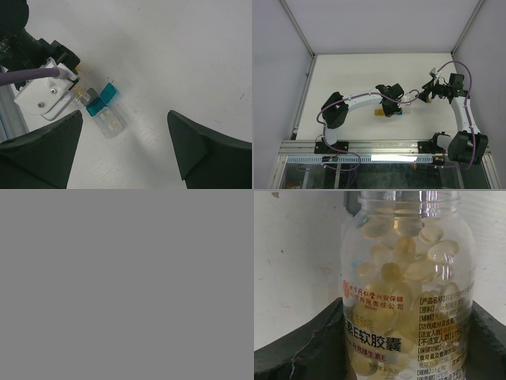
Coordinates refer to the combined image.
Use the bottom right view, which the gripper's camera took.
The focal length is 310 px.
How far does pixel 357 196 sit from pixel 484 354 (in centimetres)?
8.9

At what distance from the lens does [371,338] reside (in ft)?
0.343

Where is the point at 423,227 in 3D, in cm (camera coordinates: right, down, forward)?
(1.3, -1.8, 9.4)

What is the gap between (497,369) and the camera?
0.268ft

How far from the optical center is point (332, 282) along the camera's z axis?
19.9 centimetres

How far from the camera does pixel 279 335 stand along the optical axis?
22.9 centimetres

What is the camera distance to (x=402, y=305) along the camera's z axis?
9.7cm

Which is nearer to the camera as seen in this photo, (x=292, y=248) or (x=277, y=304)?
(x=292, y=248)

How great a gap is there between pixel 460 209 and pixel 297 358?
12.4 centimetres

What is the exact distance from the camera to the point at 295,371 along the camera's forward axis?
0.244ft

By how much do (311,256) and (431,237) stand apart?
11.2 centimetres

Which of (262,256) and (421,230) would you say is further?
(262,256)

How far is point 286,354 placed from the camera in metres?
0.082

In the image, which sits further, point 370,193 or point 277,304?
point 277,304

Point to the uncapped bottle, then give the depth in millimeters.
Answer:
(408, 256), 93 millimeters

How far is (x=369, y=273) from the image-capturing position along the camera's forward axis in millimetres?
98

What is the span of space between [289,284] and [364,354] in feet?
0.359

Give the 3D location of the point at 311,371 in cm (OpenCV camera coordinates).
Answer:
(-1.8, 2.3, 8.5)
